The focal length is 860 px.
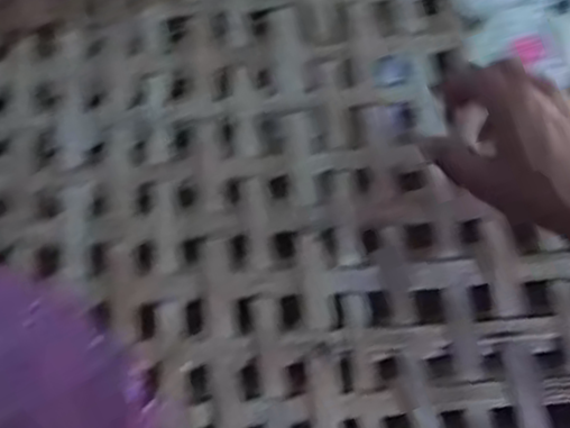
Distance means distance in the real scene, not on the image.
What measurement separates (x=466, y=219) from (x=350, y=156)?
0.098m

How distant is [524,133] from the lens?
497mm

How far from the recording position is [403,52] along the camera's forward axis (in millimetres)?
667

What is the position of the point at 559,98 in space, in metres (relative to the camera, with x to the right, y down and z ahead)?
(0.164, -0.069, 0.517)

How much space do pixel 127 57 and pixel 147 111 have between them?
0.161ft

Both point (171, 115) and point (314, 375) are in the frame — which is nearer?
point (314, 375)

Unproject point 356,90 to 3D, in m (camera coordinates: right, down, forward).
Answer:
(0.055, -0.095, 0.663)

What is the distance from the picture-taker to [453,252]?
60.5 cm

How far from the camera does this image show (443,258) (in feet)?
1.982

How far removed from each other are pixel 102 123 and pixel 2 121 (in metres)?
0.078

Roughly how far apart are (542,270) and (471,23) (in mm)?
208

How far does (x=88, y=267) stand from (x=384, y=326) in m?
0.214

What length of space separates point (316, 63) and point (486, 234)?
0.188 m

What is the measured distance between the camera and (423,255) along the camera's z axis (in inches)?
23.90

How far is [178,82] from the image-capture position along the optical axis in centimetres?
66.8

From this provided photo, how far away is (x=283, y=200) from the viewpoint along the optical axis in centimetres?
62.6

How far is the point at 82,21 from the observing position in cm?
70.6

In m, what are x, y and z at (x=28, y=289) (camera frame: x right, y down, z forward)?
(-0.180, 0.053, 0.602)

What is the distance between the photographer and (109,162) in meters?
0.646
